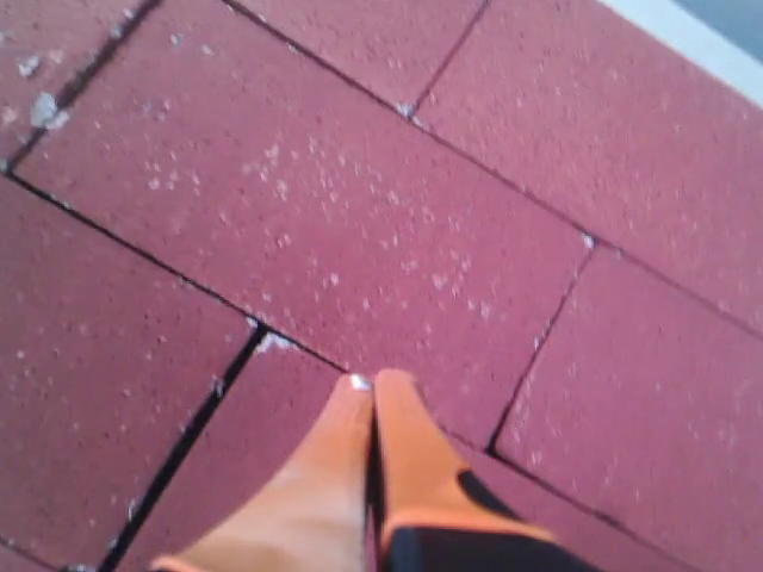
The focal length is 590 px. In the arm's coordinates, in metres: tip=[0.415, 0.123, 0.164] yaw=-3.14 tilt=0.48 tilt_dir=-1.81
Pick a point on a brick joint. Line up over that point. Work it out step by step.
Brick joint: at (299, 346)
Going straight down, the gripper lands at: (332, 368)
Error right in the image ~ -0.014 m
Error up in the image ~ 0.009 m
Image right, in the arm's axes = (cos(yaw), sin(yaw)) = (cos(-3.14), sin(-3.14)) = (-1.000, -0.002)
Image up, in the arm's axes = (-sin(yaw), cos(yaw)) = (0.002, -1.000)
Move = error right * image right + error up * image up = -0.014 * (-1.000, -0.002) + 0.009 * (0.002, -1.000) = (0.014, -0.009) m
Target = tip + move = (0.415, 0.123) + (0.014, -0.009) = (0.429, 0.114) m
Length of the move = sqrt(0.014**2 + (-0.009)**2) = 0.017 m
Lined up before the move (within 0.02 m)? 0.017 < 0.02, so yes
